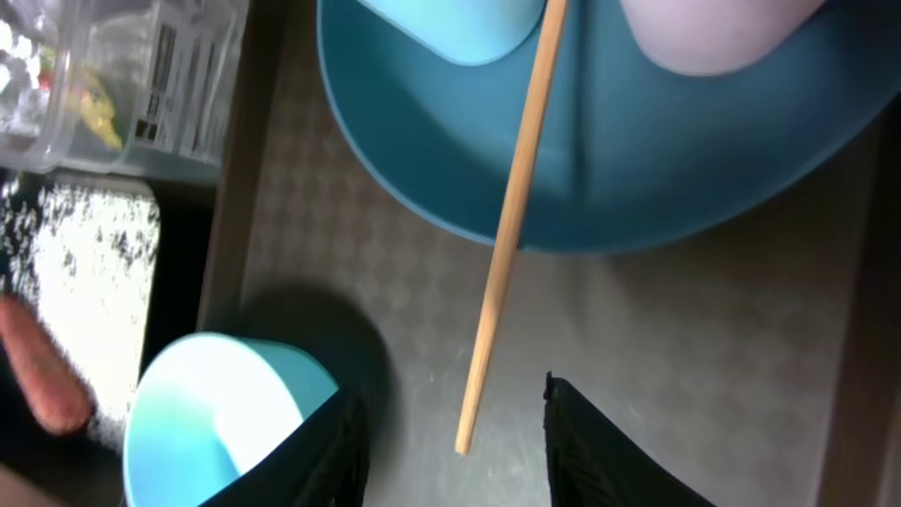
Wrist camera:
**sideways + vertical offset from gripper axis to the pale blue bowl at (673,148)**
Right: 85 mm, up: 35 mm.

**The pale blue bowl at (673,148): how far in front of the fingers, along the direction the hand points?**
100 mm.

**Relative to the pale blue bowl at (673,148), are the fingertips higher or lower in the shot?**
Lower.

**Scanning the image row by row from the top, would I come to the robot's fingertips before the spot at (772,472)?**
Yes.

